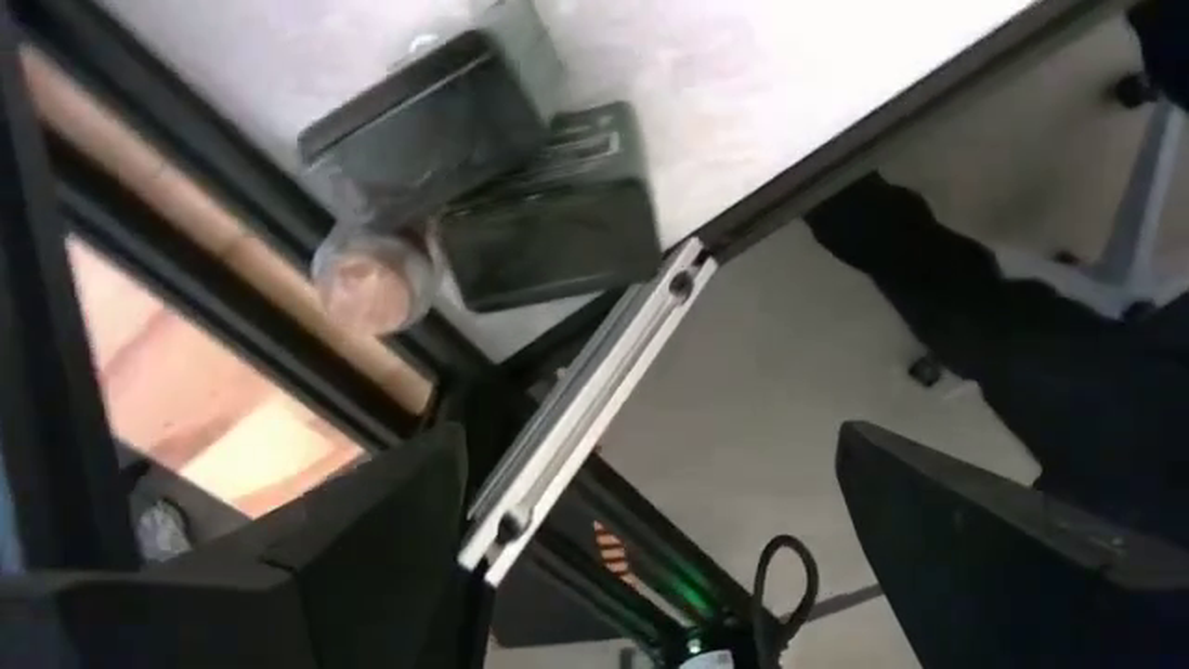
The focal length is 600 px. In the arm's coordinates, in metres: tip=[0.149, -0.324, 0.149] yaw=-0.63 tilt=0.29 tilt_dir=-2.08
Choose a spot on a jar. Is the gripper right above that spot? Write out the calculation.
Jar: pixel (365, 281)
Where the gripper would land: (630, 270)
Error right in the picture ≈ -0.081 m
Error up in the picture ≈ -0.016 m
Picture right, in the arm's axes = (cos(yaw), sin(yaw)) = (cos(-0.63), sin(-0.63)) = (0.808, -0.589)
Picture up, in the arm's axes = (-sin(yaw), cos(yaw)) = (0.589, 0.808)
Move = error right × picture right + error up × picture up = -0.081 × (0.808, -0.589) + (-0.016) × (0.589, 0.808) = (-0.075, 0.035) m
Goal = tip + move = (0.149, -0.324) + (-0.075, 0.035) = (0.074, -0.289) m
Distance to move = √((-0.075)² + 0.035²) = 0.083 m
Lined up (within 0.02 m)? 0.083 ≥ 0.02, so no
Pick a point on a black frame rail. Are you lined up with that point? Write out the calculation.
Black frame rail: pixel (632, 541)
Where the gripper would land: (630, 270)
Error right in the picture ≈ 0.010 m
Error up in the picture ≈ -0.209 m
Picture right, in the arm's axes = (cos(yaw), sin(yaw)) = (cos(-0.63), sin(-0.63)) = (0.808, -0.589)
Picture up, in the arm's axes = (-sin(yaw), cos(yaw)) = (0.589, 0.808)
Move = error right × picture right + error up × picture up = 0.010 × (0.808, -0.589) + (-0.209) × (0.589, 0.808) = (-0.115, -0.175) m
Goal = tip + move = (0.149, -0.324) + (-0.115, -0.175) = (0.034, -0.499) m
Distance to move = √((-0.115)² + (-0.175)²) = 0.209 m
Lined up (within 0.02 m)? 0.209 ≥ 0.02, so no
